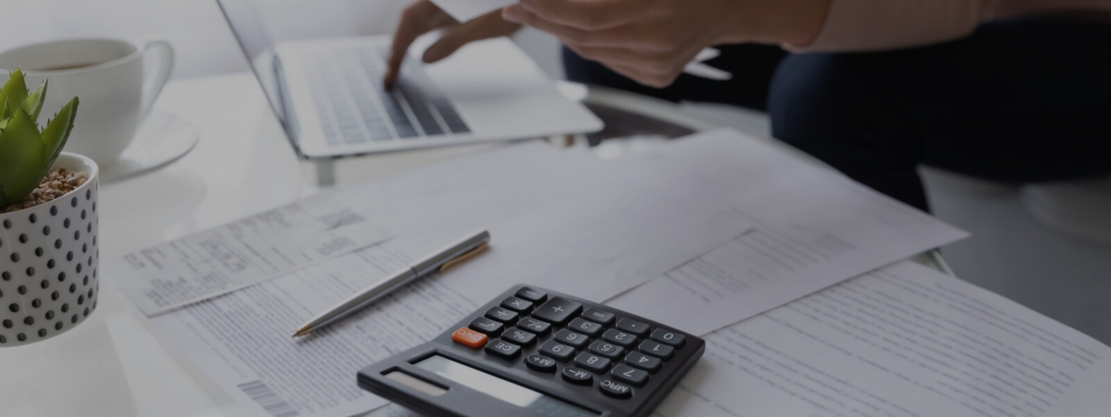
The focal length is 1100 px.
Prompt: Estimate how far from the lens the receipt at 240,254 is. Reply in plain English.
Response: 701mm.

